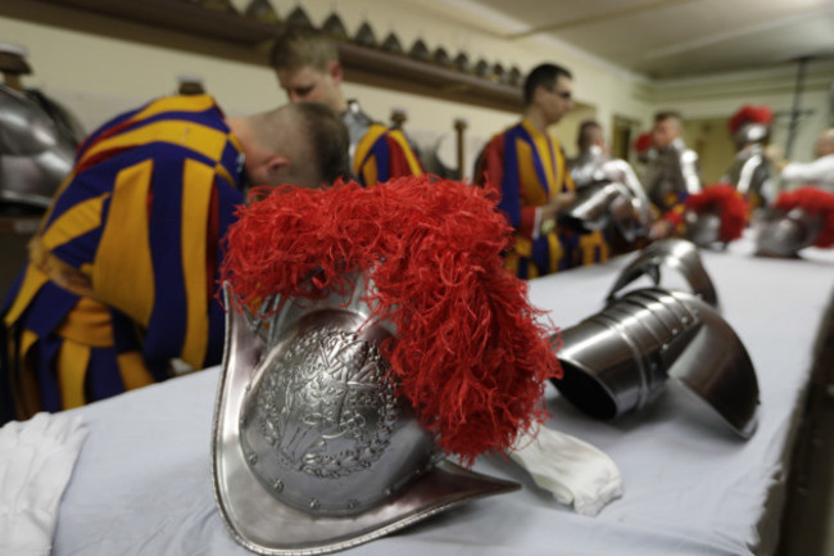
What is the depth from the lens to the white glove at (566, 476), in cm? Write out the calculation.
Opposite edges: (521, 436), (614, 499)
Actual size parallel to the image plane ≈ 13.3 cm
Apparent size = √((614 - 521)² + (499 - 436)²) = 112 px
Focal length ≈ 460 px
Depth = focal length · actual size / apparent size = 460 · 13.3 / 112 = 54.6 cm
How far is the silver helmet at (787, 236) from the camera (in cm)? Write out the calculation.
Opposite edges: (756, 233), (817, 233)
Actual size parallel to the image plane ≈ 27.7 cm
Apparent size = 817 - 756 = 61 px
Depth = focal length · actual size / apparent size = 460 · 27.7 / 61 = 208.9 cm
